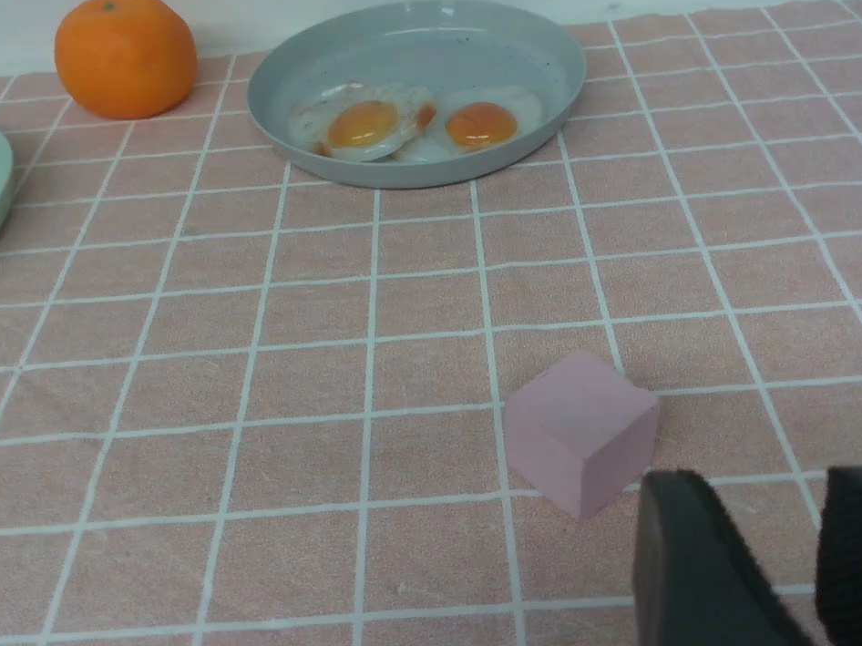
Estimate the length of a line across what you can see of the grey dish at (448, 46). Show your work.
Physical size ≈ 18.1 cm
Edge pixels: (250, 109), (584, 79)
Size in the image = sqrt((584 - 250)^2 + (109 - 79)^2) = 335 px
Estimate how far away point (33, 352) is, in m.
0.345
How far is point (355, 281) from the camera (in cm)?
36.0
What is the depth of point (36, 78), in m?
0.535
